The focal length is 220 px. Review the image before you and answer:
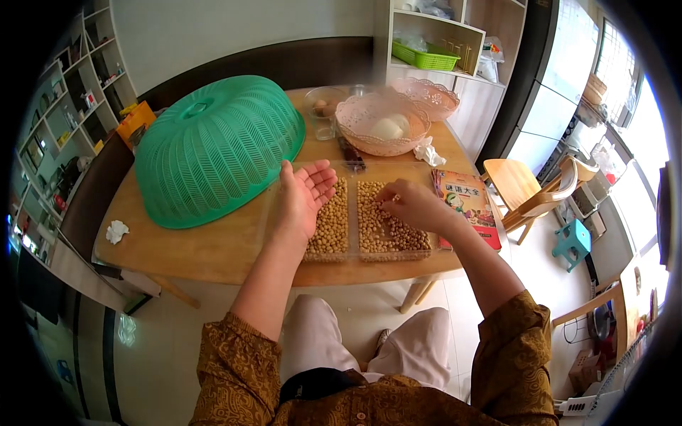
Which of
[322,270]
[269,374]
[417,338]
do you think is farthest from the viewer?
[417,338]

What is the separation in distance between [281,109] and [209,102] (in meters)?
0.227

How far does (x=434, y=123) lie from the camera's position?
25.01 inches

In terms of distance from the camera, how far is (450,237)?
0.900 feet

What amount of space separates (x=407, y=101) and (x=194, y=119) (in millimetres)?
582

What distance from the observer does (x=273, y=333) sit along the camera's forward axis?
0.275 metres

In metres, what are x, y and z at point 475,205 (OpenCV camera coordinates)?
(0.304, -0.024, 0.428)

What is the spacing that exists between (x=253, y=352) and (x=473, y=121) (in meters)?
1.529

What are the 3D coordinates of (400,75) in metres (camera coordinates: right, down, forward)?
(0.297, -0.711, 0.911)

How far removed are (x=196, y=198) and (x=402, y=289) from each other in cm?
95.3

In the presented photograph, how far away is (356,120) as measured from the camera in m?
0.598

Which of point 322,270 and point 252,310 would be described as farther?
point 322,270

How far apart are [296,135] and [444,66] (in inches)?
34.97

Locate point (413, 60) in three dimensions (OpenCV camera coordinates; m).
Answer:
(0.354, -0.766, 0.832)

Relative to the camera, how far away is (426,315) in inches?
22.89

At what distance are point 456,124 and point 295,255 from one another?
1300 mm

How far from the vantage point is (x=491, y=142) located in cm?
120.4

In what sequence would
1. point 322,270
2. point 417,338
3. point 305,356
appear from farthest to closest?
point 417,338 → point 305,356 → point 322,270

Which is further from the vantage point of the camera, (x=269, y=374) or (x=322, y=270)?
(x=322, y=270)

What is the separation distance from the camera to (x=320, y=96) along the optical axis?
2.084 feet

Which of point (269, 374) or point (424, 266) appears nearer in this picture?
point (269, 374)

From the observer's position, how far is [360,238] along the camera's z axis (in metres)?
0.390

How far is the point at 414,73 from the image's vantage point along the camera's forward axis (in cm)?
90.6
